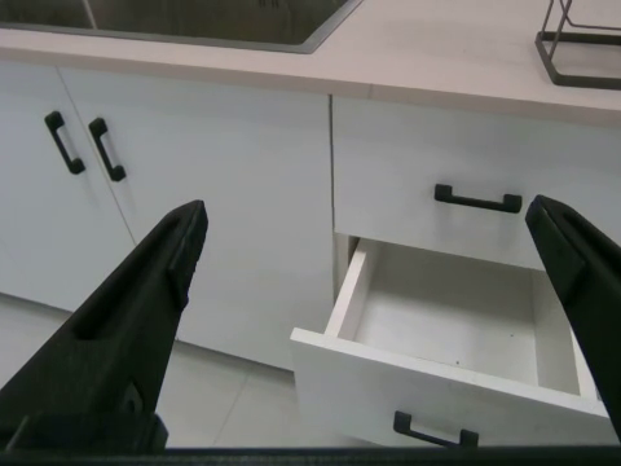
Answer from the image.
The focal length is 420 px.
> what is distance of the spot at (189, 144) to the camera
0.58m.
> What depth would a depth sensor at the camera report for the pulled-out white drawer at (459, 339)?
0.65m.
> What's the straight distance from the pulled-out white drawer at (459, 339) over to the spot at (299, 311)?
0.27m.
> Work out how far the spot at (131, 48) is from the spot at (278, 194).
0.26m.
